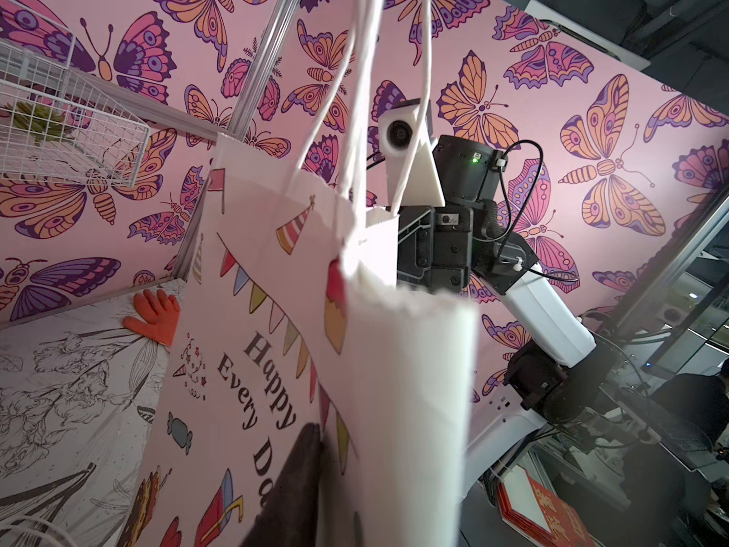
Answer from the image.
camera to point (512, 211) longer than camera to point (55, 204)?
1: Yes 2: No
1

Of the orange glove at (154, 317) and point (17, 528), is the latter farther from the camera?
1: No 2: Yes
1

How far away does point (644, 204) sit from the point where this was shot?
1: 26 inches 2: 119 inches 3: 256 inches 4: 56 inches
1

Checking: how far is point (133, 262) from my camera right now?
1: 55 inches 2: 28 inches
2

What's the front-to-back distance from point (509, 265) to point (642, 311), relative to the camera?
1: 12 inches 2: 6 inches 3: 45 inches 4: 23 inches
1

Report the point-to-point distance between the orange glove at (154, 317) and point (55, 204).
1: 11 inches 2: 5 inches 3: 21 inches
1

